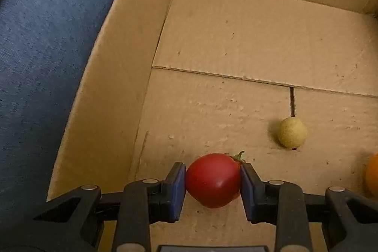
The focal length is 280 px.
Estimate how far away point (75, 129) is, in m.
0.125
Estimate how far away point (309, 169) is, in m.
0.224
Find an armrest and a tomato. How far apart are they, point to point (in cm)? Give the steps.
Armrest: pixel (34, 1), depth ≈ 14.9 cm
Tomato: pixel (213, 181), depth ≈ 13.5 cm
Difference across the image ≈ 16.0 cm
Depth difference = 14.9 − 13.5 = 1.4 cm
Total distance = √(difference across the image² + depth difference²) = √(16.0² + 1.4²) = 16.1 cm
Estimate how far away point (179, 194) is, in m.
0.117
